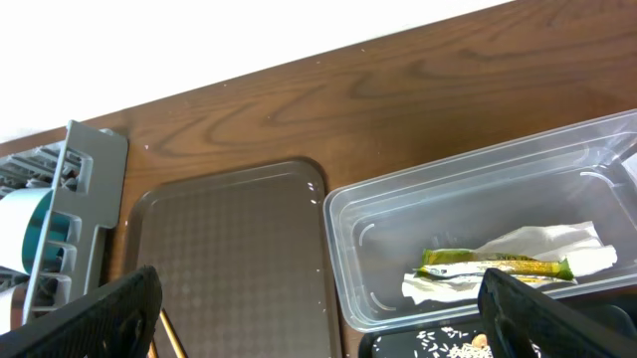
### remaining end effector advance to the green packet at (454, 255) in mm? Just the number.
202

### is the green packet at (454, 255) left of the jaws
No

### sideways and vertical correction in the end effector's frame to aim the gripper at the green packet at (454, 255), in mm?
144 right / 142 down

